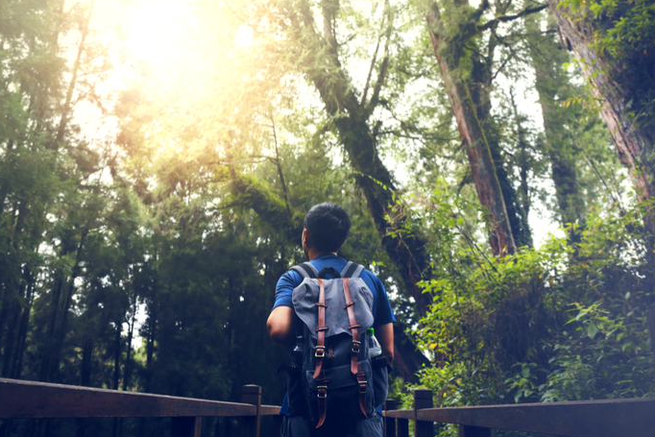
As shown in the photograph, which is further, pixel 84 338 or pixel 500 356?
pixel 84 338

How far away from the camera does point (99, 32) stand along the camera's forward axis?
16433 millimetres

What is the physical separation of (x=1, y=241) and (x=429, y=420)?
926cm

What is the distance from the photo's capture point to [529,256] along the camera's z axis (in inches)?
174

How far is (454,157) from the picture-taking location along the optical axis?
33.0 ft

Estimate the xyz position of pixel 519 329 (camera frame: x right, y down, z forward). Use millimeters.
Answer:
(1810, 1054, 4448)

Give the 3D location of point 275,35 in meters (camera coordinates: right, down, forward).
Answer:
(-1.10, -3.85, 9.69)

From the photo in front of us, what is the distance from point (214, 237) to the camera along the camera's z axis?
1402 cm

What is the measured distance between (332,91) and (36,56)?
27.1 feet

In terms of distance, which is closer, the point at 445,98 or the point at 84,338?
the point at 445,98

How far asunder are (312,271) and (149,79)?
15036 mm

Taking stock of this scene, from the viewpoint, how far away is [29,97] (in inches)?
537

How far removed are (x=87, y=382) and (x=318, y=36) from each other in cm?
1260

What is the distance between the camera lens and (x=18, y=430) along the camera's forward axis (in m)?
13.8

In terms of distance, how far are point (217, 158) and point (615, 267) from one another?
8.89 metres

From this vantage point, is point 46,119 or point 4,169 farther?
point 46,119

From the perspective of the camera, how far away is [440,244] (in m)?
5.60

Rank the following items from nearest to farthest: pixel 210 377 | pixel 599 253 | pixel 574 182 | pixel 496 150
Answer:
pixel 599 253, pixel 496 150, pixel 574 182, pixel 210 377

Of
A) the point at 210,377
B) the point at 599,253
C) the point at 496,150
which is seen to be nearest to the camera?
the point at 599,253

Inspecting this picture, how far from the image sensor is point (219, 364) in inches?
530

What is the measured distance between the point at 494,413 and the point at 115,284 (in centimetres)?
1489

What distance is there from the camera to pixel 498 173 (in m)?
7.99

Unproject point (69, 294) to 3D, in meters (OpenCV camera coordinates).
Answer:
(-7.91, 2.33, 13.92)
